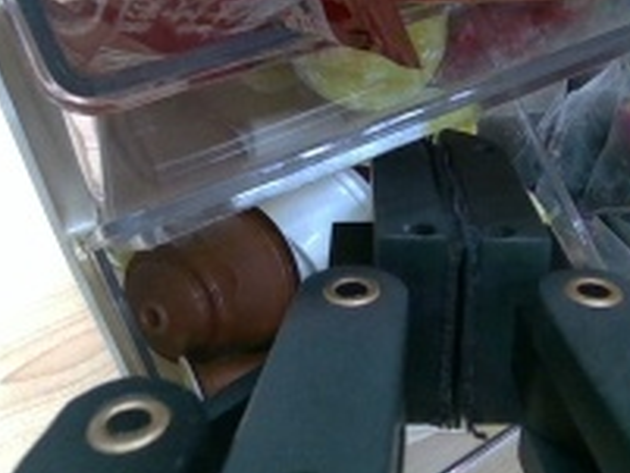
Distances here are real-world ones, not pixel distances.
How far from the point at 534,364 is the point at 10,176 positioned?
0.295 m

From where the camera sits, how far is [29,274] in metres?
0.293

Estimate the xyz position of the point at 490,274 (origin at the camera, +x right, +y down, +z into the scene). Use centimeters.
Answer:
(2.2, 0.5, 8.5)

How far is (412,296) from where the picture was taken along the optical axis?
0.087 metres

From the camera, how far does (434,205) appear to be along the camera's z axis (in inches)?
3.72

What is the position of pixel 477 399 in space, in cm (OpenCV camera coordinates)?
(2.2, 2.1, 8.9)

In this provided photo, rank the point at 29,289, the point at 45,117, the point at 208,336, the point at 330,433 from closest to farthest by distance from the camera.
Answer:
the point at 330,433
the point at 45,117
the point at 208,336
the point at 29,289

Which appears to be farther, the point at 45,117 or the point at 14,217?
the point at 14,217

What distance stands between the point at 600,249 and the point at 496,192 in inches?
6.04

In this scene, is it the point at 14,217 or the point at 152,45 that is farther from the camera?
the point at 14,217

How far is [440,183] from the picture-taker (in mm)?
104

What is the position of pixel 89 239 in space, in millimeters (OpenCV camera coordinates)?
(-48, 0, 153)

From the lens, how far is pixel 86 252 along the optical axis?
0.154 metres

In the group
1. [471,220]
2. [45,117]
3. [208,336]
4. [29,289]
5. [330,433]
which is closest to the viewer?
[330,433]

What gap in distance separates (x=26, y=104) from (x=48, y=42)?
2.63 inches

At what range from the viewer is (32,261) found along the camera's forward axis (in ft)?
0.975

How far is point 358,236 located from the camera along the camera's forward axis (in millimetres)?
104

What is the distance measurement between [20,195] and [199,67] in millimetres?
271

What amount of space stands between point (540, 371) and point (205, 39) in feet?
0.169

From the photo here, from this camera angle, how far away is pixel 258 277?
0.645 ft

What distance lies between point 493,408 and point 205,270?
0.383ft

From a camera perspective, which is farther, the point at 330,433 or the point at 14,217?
the point at 14,217

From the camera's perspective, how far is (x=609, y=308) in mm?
73
